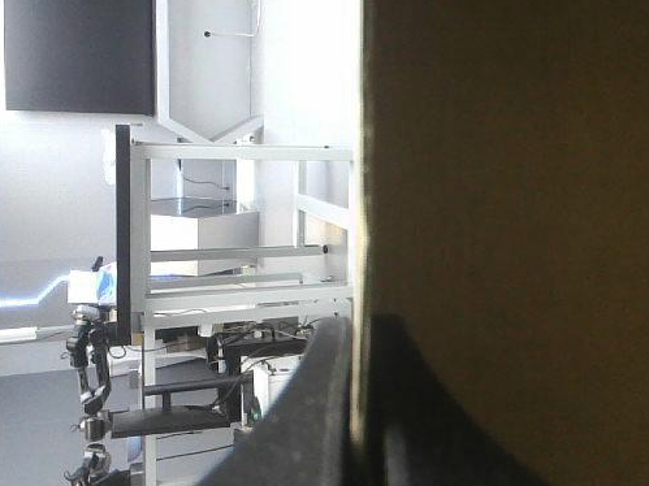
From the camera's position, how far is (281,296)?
8.946 feet

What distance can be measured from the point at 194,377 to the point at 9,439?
242.8 cm

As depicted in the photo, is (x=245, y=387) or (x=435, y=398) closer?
(x=435, y=398)

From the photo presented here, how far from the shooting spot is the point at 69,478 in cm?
270.5

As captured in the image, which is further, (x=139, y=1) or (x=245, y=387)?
(x=139, y=1)

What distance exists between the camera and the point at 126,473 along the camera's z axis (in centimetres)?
271.8

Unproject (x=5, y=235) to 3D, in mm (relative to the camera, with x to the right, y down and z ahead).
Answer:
(-2266, -61, 4757)

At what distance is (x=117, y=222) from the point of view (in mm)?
2181

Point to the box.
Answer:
(569, 173)

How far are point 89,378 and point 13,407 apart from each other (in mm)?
2588

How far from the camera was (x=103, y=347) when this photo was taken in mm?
2522

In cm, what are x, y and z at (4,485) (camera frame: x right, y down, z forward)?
(-179.1, 135.5, 386.3)

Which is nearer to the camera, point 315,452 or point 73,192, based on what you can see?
point 315,452

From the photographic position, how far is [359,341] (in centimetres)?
10.6

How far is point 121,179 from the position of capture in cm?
214.0

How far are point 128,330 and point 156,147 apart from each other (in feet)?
2.121

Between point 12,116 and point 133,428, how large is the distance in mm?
3152

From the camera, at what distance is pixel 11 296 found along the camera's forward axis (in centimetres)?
489.1
